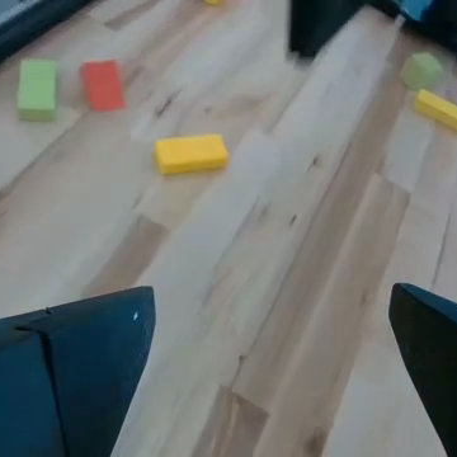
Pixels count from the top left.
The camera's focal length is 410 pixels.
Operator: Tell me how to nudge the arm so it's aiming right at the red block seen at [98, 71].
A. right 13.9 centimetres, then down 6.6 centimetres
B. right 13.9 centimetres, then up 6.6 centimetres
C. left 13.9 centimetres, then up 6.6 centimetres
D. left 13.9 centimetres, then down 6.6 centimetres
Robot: C
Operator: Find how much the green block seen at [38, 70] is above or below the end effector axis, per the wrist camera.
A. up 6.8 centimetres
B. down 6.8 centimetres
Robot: A
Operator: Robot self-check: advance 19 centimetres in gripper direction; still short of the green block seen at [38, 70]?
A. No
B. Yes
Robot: B
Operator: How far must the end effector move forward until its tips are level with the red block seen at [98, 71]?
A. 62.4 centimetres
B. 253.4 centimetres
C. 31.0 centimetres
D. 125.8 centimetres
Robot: C
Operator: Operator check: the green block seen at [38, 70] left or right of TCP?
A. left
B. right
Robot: A
